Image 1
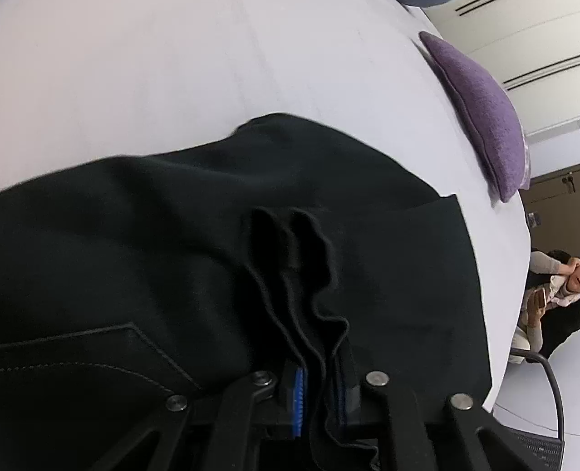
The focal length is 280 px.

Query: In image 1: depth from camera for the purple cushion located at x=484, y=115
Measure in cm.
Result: 45.9
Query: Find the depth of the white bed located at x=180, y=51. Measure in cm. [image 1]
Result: 14.6
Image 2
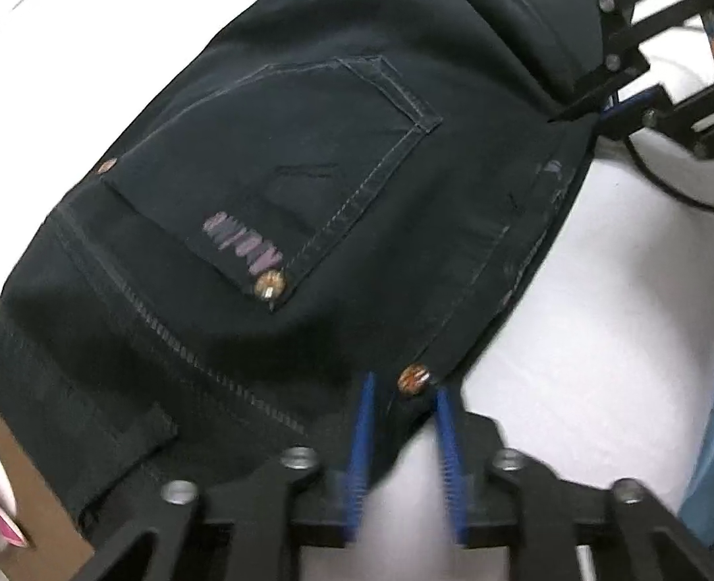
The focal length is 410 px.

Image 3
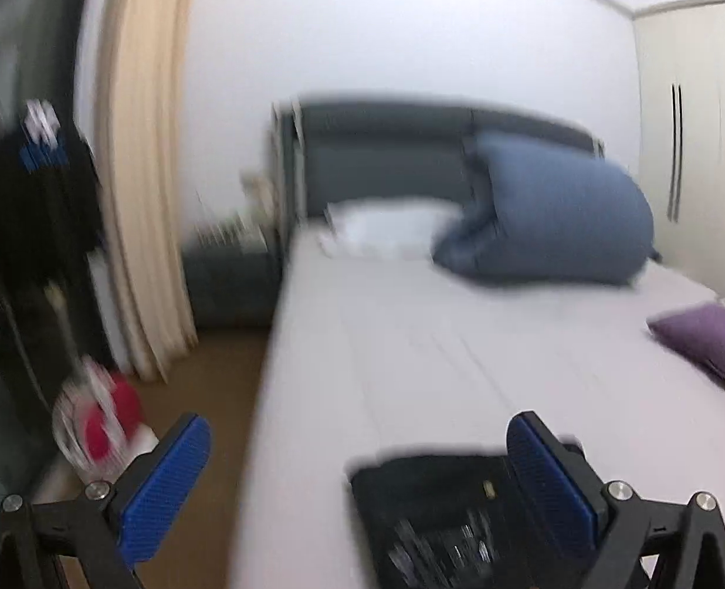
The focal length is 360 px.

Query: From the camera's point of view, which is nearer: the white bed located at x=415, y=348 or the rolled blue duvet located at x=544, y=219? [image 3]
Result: white bed
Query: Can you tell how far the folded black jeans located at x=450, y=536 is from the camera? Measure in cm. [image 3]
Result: 31.0
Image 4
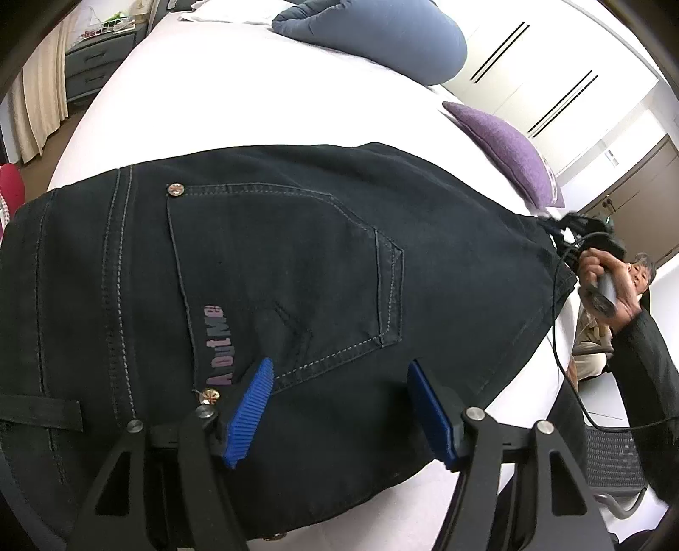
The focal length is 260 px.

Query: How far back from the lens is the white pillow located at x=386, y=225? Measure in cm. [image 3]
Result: 166.2
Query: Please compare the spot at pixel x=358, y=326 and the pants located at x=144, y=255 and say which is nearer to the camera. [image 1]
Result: pants located at x=144, y=255
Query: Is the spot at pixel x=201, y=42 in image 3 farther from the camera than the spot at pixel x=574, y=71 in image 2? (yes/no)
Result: Yes
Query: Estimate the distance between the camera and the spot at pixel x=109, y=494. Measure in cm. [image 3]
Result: 6.2
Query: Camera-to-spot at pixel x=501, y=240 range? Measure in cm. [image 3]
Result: 103.9
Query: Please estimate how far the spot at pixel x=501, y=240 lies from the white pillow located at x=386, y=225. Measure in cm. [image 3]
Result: 71.4
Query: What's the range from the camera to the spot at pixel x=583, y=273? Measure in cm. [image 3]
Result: 107.8
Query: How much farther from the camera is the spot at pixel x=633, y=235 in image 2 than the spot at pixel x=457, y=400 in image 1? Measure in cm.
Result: 8.6
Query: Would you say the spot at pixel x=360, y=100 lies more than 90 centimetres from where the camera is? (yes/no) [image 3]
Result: Yes
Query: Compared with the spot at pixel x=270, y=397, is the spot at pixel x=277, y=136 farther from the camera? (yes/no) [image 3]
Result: Yes
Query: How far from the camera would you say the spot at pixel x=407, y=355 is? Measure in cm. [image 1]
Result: 15.2
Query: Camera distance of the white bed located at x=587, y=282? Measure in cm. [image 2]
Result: 14.1
